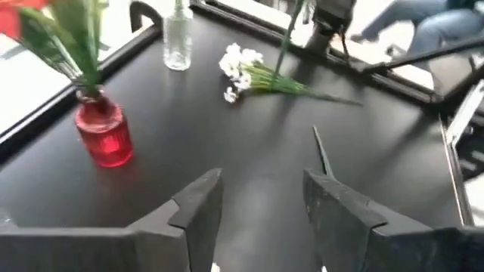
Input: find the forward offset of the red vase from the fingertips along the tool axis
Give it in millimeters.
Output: approx. 197 mm
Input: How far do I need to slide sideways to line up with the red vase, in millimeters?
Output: 189 mm to the left
